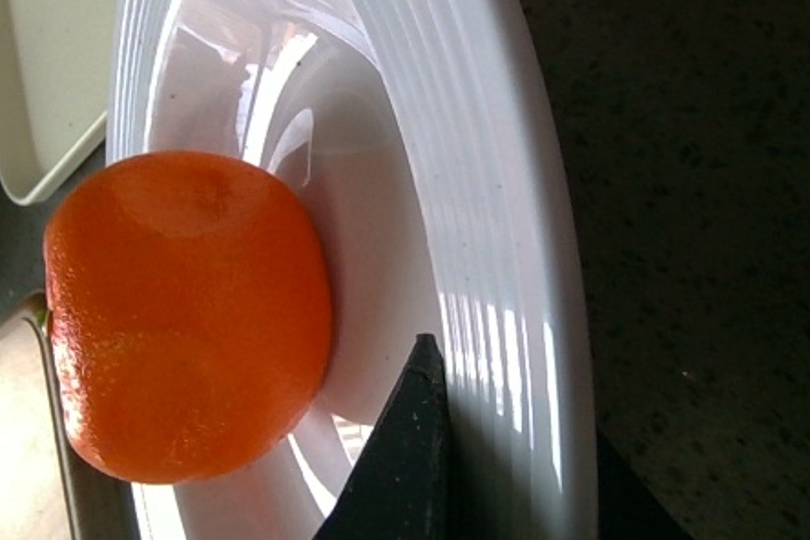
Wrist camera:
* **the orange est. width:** 56 mm
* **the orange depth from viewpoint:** 142 mm
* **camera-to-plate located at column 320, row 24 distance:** 151 mm
